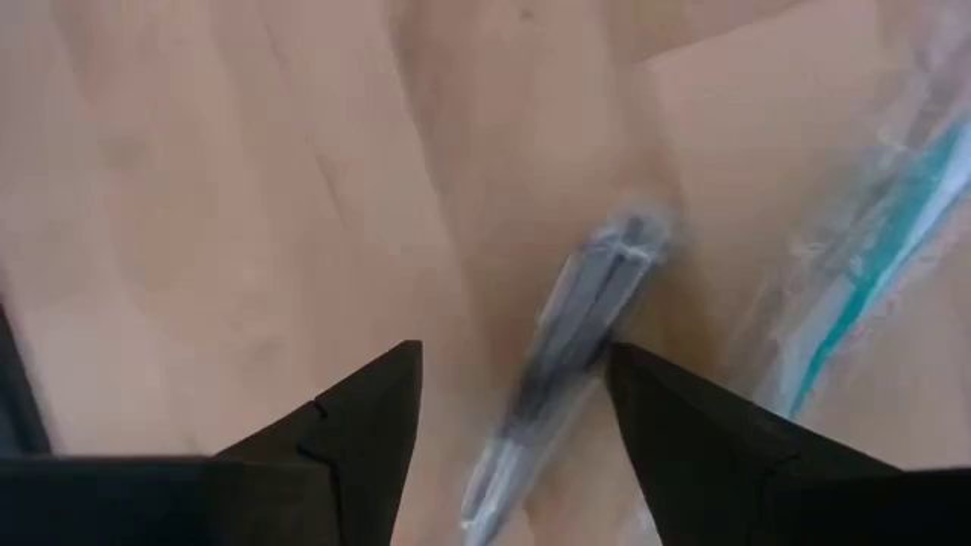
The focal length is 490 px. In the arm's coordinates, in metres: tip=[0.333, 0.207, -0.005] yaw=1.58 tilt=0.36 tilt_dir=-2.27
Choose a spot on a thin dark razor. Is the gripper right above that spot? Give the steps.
Thin dark razor: at (569, 342)
Where the gripper would land: (531, 354)
Gap right in the picture ≈ 0.008 m
Gap up in the picture ≈ 0.004 m
Picture right, in the arm's axes = (cos(yaw), sin(yaw)) = (cos(1.58), sin(1.58)) = (-0.009, 1.000)
Picture up, in the arm's axes = (-sin(yaw), cos(yaw)) = (-1.000, -0.009)
Move = gap right * picture right + gap up * picture up = 0.008 * (-0.009, 1.000) + 0.004 * (-1.000, -0.009) = (-0.004, 0.008) m
Target = tip + move = (0.333, 0.207) + (-0.004, 0.008) = (0.329, 0.215) m
Distance to move = sqrt((-0.004)^2 + 0.008^2) = 0.009 m
Lined up (within 0.02 m)? 0.009 < 0.02, so yes
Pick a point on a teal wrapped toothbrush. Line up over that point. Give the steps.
Teal wrapped toothbrush: at (865, 260)
Where the gripper would land: (531, 354)
Gap right in the picture ≈ 0.063 m
Gap up in the picture ≈ 0.023 m
Picture right, in the arm's axes = (cos(yaw), sin(yaw)) = (cos(1.58), sin(1.58)) = (-0.009, 1.000)
Picture up, in the arm's axes = (-sin(yaw), cos(yaw)) = (-1.000, -0.009)
Move = gap right * picture right + gap up * picture up = 0.063 * (-0.009, 1.000) + 0.023 * (-1.000, -0.009) = (-0.024, 0.063) m
Target = tip + move = (0.333, 0.207) + (-0.024, 0.063) = (0.309, 0.270) m
Distance to move = sqrt((-0.024)^2 + 0.063^2) = 0.067 m
Lined up before the move (within 0.02 m)? 0.067 >= 0.02, so no
